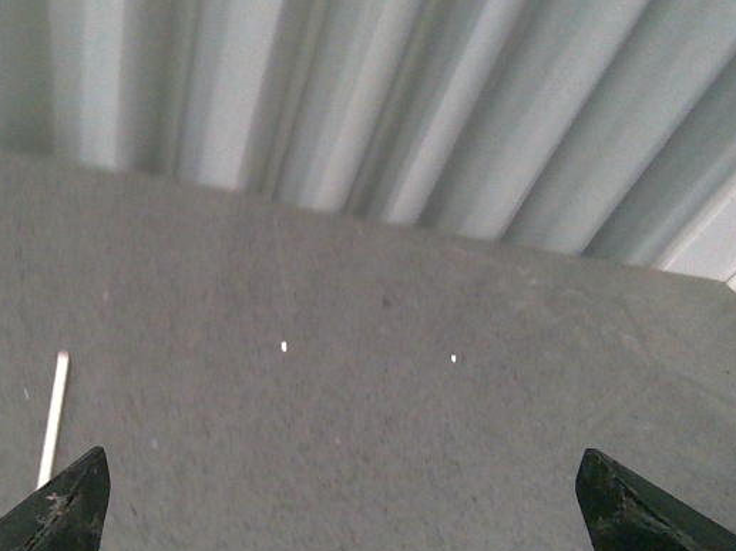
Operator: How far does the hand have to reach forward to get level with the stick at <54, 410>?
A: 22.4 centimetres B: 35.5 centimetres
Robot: A
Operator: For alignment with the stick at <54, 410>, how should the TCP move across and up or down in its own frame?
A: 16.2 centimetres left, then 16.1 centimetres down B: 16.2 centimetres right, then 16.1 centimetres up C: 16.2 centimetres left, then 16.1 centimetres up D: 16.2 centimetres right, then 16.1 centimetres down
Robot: A
